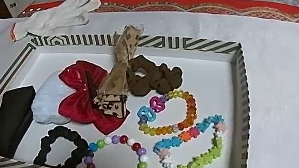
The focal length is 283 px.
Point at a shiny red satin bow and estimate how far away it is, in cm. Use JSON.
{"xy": [84, 95], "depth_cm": 33.9}
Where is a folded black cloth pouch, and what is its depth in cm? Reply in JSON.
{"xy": [6, 125], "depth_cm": 31.9}
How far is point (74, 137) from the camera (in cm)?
32.3
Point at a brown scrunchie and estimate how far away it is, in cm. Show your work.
Position in the image: (154, 79)
Endpoints: (127, 75), (182, 75)
Size in the image = 182 - 127 = 55 px
Actual size ≈ 7.1 cm
Depth = focal length · actual size / size in the image = 283 · 7.1 / 55 = 36.5 cm
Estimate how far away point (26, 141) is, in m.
0.341
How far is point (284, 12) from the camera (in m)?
0.467
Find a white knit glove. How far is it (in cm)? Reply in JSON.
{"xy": [57, 15], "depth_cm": 53.5}
